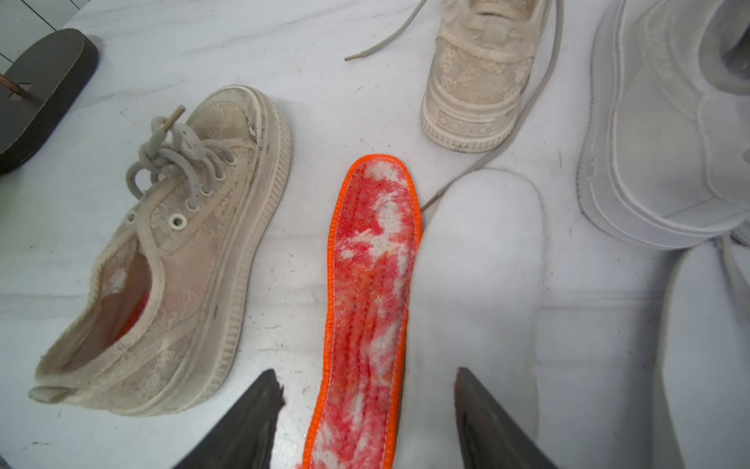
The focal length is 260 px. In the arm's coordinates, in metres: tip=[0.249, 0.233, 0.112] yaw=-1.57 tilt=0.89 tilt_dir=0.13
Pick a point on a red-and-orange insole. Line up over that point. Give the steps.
Red-and-orange insole: at (376, 225)
Spot straight below the gripper: (385, 373)
Error right in the image ≈ -0.005 m
Error up in the image ≈ 0.096 m
Image right, in the arm's axes = (cos(yaw), sin(yaw)) = (cos(-1.57), sin(-1.57)) = (0.001, -1.000)
Image up, in the arm's axes = (-sin(yaw), cos(yaw)) = (1.000, 0.001)
Move = error right × image right + error up × image up = -0.005 × (0.001, -1.000) + 0.096 × (1.000, 0.001) = (0.096, 0.005) m
Goal = tip + move = (0.249, 0.233) + (0.096, 0.005) = (0.345, 0.238) m
Length of the move = √(0.096² + 0.005²) = 0.096 m
Lined up before the move (within 0.02 m)? 0.096 ≥ 0.02, so no
